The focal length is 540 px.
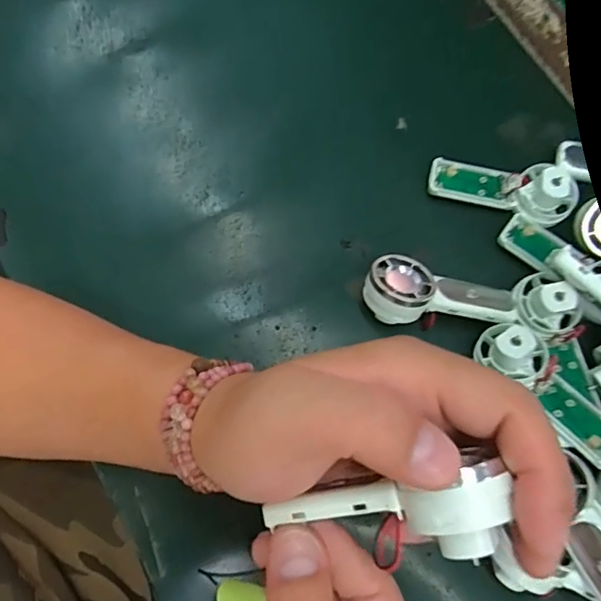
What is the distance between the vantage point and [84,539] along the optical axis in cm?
42.1

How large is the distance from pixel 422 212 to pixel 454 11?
171 mm

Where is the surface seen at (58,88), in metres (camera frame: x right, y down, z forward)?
(-0.173, -0.152, 0.386)

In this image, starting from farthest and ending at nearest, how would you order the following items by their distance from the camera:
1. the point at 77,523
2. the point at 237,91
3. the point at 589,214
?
the point at 77,523 → the point at 237,91 → the point at 589,214

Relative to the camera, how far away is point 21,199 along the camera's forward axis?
0.36 metres

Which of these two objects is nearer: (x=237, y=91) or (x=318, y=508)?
(x=318, y=508)

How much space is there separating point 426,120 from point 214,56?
6.20 inches

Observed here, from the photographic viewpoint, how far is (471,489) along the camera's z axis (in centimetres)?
16.7

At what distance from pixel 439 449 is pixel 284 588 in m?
0.08

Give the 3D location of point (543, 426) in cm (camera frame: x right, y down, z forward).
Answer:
(7.5, 3.9, 16.6)

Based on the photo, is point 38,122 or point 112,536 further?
point 112,536

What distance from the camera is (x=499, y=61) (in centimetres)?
39.9

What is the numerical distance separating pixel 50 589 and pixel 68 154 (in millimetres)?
299

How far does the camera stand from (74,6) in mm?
398

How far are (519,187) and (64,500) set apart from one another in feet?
1.34

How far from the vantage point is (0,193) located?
0.36 meters

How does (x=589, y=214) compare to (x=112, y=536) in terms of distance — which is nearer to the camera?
(x=589, y=214)

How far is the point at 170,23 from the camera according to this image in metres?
0.39

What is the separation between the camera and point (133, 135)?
1.225ft

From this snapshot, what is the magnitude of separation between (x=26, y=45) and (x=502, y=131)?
351 millimetres

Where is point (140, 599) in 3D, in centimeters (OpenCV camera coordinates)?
(-12.7, 23.8, 42.8)

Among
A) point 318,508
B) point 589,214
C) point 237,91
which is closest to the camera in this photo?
point 318,508

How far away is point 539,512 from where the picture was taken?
0.16m
